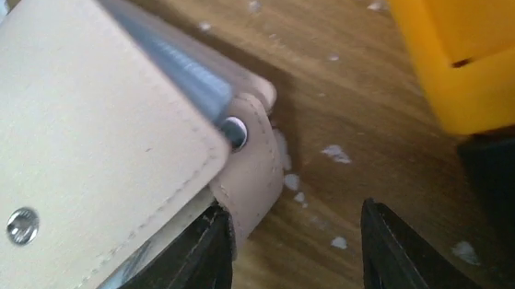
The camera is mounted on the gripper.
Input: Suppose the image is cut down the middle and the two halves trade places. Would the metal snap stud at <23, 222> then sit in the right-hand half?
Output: yes
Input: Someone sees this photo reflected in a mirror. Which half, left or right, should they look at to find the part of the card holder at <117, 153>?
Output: right
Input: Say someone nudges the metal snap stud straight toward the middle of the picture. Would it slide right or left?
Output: right
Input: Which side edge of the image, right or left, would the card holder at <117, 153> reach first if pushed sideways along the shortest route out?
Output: left
